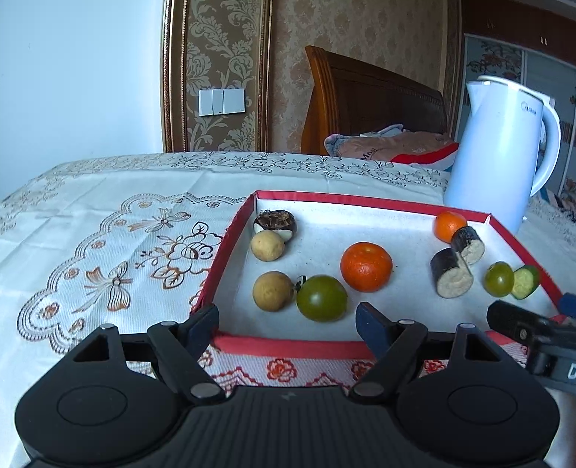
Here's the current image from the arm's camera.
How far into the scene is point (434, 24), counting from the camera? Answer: Estimated at 169.0 centimetres.
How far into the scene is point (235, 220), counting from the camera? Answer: Estimated at 25.1 centimetres.
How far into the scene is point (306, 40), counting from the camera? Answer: Estimated at 102.5 centimetres.
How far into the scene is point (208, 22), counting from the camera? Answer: Estimated at 68.8 centimetres.
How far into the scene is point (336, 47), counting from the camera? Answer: Estimated at 115.2 centimetres.
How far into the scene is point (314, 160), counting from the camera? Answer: Estimated at 56.3 centimetres.
